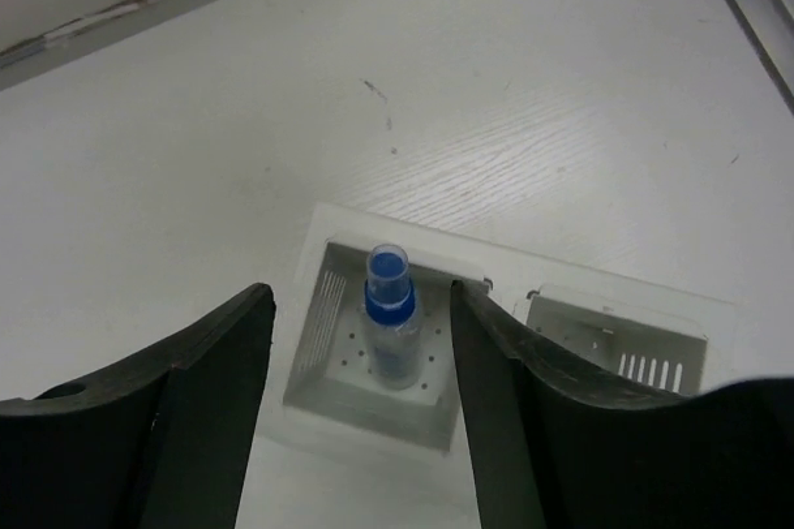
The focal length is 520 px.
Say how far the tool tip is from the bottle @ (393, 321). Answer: 8.6 centimeters.
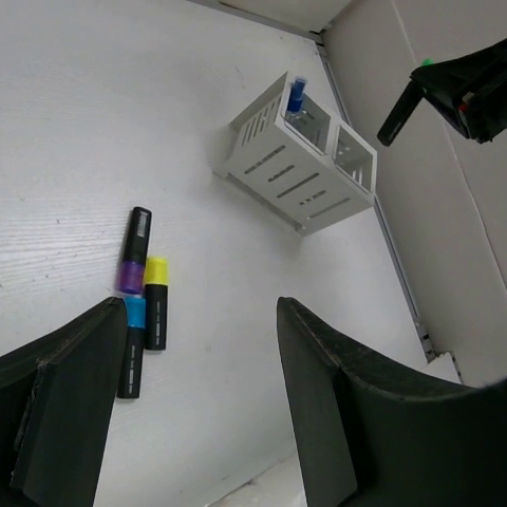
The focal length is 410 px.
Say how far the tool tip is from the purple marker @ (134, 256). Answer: 32.3 centimeters.
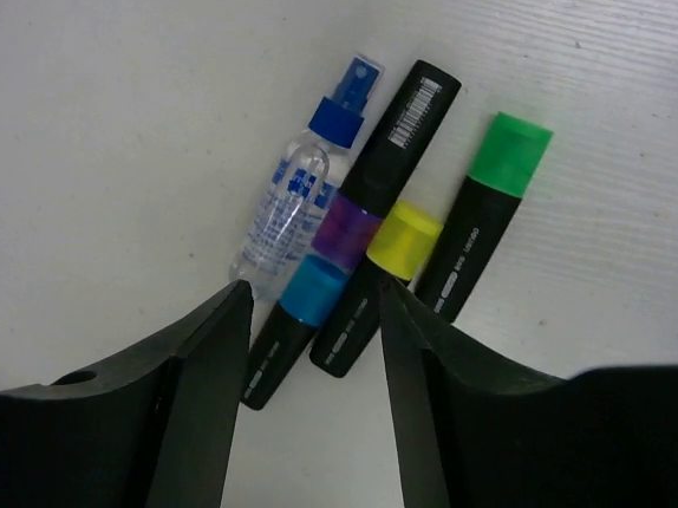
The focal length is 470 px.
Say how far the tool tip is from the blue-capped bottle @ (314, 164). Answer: 9.7 centimeters.
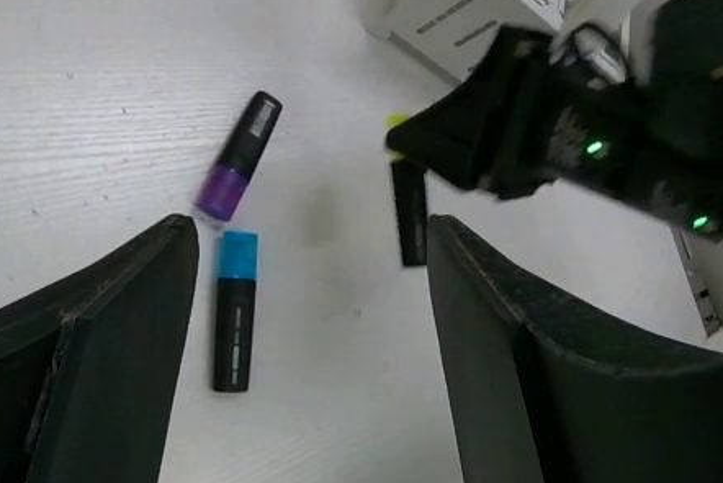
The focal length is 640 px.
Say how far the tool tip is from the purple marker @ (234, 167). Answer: 30.6 centimeters.
